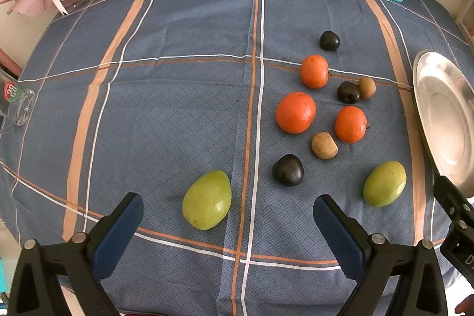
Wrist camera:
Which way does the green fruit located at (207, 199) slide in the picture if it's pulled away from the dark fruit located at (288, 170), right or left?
left

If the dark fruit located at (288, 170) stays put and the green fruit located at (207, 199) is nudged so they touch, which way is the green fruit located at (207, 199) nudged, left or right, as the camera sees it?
right

